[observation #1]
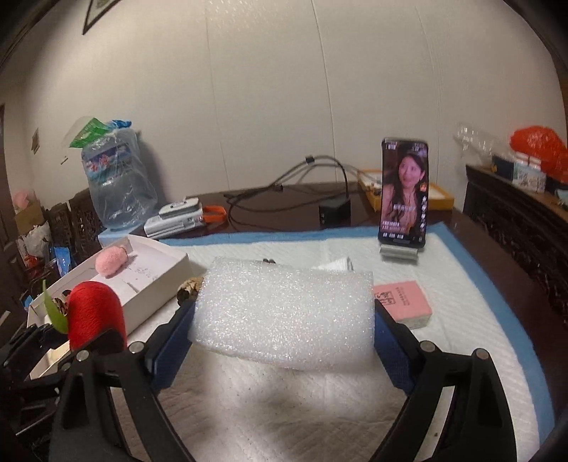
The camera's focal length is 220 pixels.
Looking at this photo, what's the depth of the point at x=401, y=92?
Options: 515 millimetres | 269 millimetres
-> 515 millimetres
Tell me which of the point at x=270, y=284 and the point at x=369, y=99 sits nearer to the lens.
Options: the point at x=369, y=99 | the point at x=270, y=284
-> the point at x=270, y=284
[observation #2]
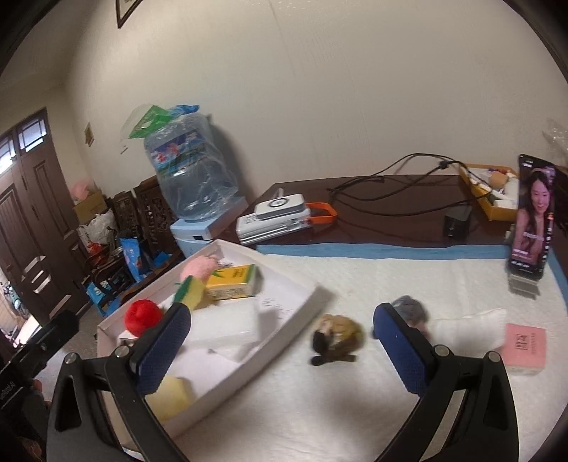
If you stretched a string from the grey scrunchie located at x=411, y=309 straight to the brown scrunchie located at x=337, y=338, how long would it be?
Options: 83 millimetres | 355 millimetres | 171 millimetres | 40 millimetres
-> 83 millimetres
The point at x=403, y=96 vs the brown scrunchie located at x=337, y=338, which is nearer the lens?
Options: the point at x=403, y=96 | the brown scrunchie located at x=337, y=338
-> the brown scrunchie located at x=337, y=338
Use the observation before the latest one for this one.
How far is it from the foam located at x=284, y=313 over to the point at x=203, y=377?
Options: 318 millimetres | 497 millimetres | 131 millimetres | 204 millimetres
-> 131 millimetres
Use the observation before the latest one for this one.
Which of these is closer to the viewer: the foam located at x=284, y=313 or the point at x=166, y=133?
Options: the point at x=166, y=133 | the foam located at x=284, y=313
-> the foam located at x=284, y=313
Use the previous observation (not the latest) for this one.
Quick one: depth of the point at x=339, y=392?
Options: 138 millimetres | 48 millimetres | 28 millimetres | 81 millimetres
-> 138 millimetres
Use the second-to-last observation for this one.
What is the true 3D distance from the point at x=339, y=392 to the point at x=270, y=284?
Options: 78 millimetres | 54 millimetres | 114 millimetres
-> 114 millimetres
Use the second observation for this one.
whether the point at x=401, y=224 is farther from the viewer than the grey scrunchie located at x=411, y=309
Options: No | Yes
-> Yes
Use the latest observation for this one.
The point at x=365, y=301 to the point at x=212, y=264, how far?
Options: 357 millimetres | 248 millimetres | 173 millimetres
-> 248 millimetres
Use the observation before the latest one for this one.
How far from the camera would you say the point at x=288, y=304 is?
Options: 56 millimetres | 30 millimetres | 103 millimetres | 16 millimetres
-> 103 millimetres
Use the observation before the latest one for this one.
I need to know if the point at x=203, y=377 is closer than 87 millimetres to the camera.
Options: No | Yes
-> No
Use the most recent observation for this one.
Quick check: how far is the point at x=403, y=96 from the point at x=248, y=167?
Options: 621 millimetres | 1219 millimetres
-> 621 millimetres
